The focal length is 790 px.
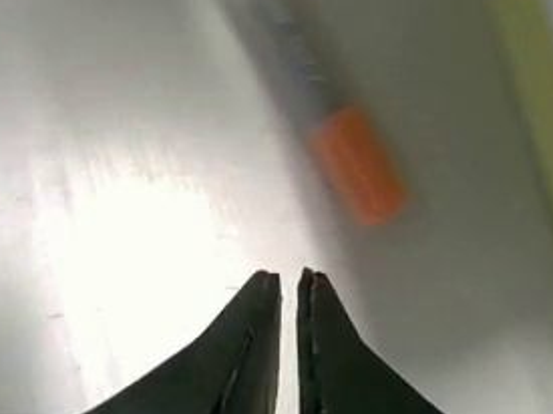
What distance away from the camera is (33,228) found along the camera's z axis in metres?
0.269

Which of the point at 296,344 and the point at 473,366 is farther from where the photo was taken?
the point at 473,366

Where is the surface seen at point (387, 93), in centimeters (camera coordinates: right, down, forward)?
(4.6, -4.7, 32.7)

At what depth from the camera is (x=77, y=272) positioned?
272 mm

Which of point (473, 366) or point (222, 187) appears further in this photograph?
point (473, 366)

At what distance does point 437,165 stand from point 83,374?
6.50 inches

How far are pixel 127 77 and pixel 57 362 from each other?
10.2cm

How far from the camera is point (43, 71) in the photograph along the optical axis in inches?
10.86

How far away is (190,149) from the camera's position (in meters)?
0.292

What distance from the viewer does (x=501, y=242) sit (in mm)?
341

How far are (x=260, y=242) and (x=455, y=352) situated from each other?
0.320 feet

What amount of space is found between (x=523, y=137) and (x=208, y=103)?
0.149 meters

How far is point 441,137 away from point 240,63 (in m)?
0.094

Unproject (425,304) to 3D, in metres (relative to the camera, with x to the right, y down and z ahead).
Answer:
(0.062, 0.040, 0.323)

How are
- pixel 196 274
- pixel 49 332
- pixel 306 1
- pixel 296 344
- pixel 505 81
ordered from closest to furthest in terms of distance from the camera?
pixel 296 344
pixel 49 332
pixel 196 274
pixel 306 1
pixel 505 81

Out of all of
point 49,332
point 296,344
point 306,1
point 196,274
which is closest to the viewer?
point 296,344

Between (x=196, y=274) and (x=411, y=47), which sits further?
(x=411, y=47)

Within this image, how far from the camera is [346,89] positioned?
319 millimetres

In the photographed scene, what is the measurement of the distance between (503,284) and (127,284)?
162 millimetres

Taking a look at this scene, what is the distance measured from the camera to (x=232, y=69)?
30.2 cm

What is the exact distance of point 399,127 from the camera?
327mm

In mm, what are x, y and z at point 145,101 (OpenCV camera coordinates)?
(-47, -38, 288)

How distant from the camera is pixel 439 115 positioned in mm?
336
